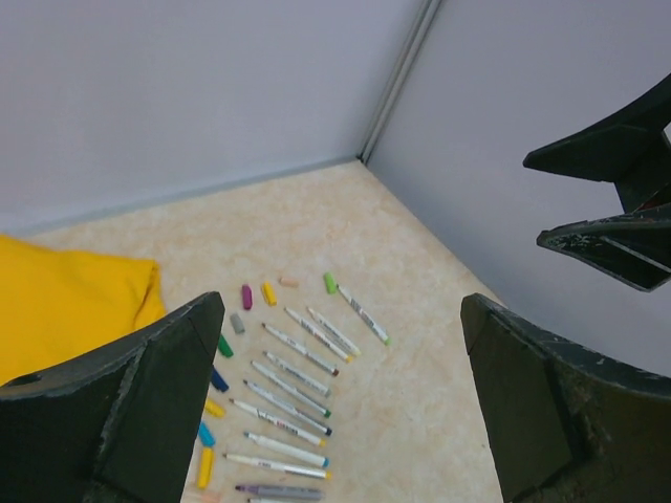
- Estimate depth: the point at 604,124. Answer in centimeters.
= 29.3
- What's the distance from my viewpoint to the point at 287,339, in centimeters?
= 60.7
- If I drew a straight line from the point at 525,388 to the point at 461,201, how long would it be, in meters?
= 0.839
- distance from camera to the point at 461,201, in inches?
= 35.2
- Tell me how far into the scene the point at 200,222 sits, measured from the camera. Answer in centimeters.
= 71.1
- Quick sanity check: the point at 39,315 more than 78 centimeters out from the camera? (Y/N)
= N
